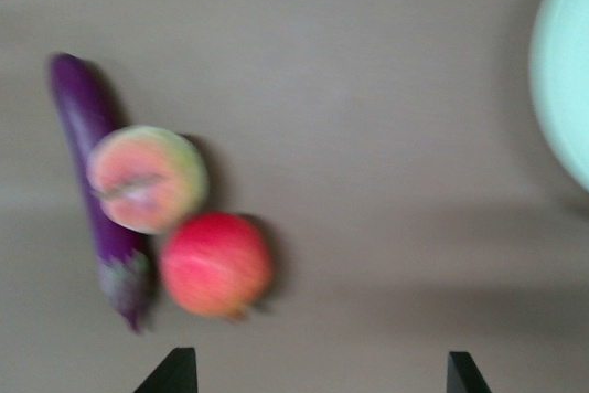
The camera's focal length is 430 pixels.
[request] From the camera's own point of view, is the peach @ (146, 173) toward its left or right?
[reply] left
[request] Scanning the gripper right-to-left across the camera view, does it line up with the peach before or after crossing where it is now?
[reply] after
